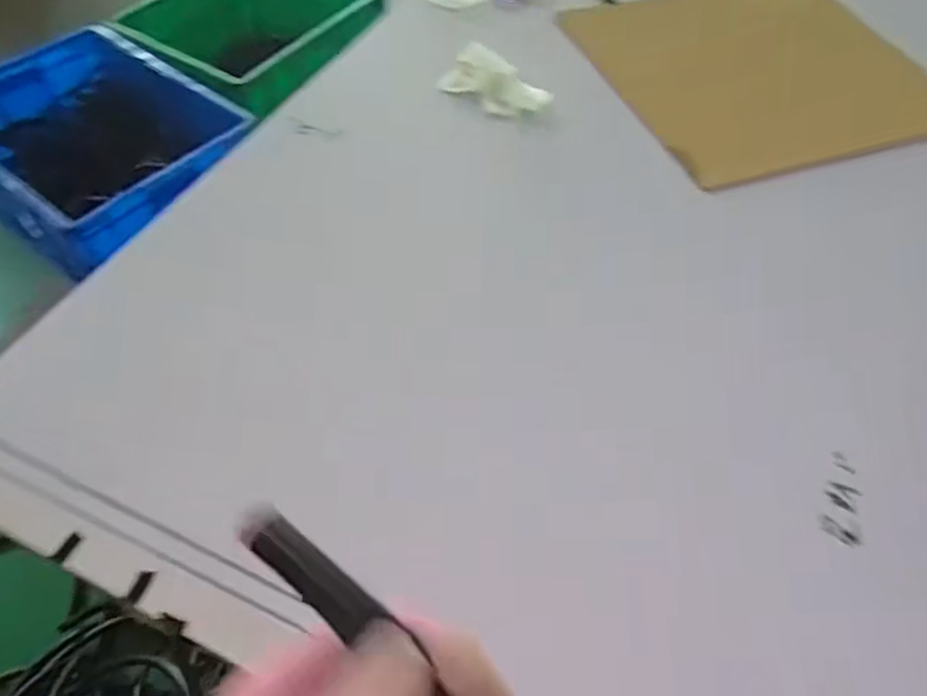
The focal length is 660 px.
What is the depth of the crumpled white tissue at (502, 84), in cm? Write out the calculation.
Edge pixels: (460, 51), (542, 111)
Physical size ~ 10.0 cm
Size in the image = sqrt((542 - 460)**2 + (111 - 51)**2) = 102 px
Distance from the camera = focal length * physical size / size in the image = 660 * 10.0 / 102 = 64.7 cm
